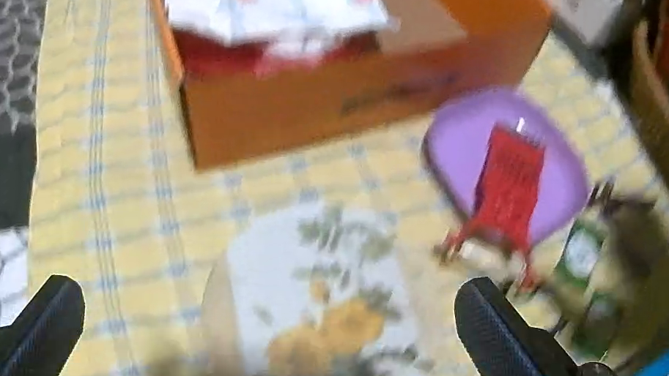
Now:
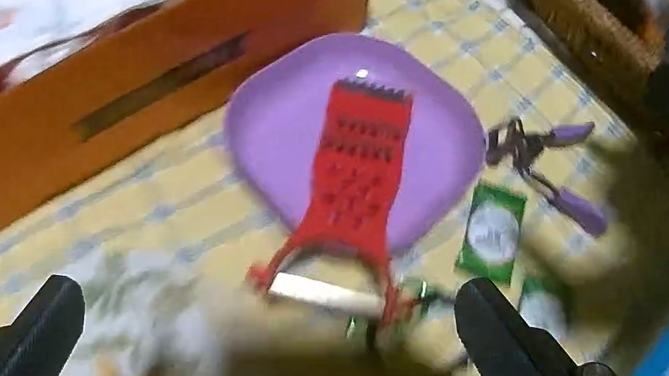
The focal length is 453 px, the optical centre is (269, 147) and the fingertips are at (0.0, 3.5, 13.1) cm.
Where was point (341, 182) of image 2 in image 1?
[497, 194]
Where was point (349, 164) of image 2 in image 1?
[503, 184]
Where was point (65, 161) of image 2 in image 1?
[303, 127]
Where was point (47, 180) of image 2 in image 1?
[284, 137]
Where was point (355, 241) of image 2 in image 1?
[502, 235]
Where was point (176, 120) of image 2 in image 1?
[382, 118]
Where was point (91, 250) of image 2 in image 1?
[315, 198]
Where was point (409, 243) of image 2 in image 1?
[531, 246]
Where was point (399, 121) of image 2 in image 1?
[537, 162]
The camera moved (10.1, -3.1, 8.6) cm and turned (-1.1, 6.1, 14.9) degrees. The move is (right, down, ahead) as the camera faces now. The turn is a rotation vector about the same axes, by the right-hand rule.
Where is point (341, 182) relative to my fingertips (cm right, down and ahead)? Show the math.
In image 1: (497, 194)
Lens distortion: too large to triangulate
Depth by eye ~ 21.5 cm
Right of the camera = (x - centre x) * depth / focal length = (341 - 269) * 21.5 / 453 = 3.4 cm
Down from the camera = (y - centre y) * depth / focal length = (182 - 147) * 21.5 / 453 = 1.7 cm
From the fingertips = (right, down, depth) - fingertips = (3.4, 1.7, 21.5) - (0.0, 3.5, 13.1) = (3.4, -1.8, 8.4) cm
Between the fingers? no
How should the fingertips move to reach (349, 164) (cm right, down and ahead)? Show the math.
In image 1: (503, 184)
Lens distortion: too large to triangulate
Depth by eye ~ 22.3 cm
Right of the camera = (x - centre x) * depth / focal length = (349 - 269) * 22.3 / 453 = 3.9 cm
Down from the camera = (y - centre y) * depth / focal length = (164 - 147) * 22.3 / 453 = 0.8 cm
From the fingertips = (right, down, depth) - fingertips = (3.9, 0.8, 22.3) - (0.0, 3.5, 13.1) = (3.9, -2.7, 9.2) cm
Between the fingers? no
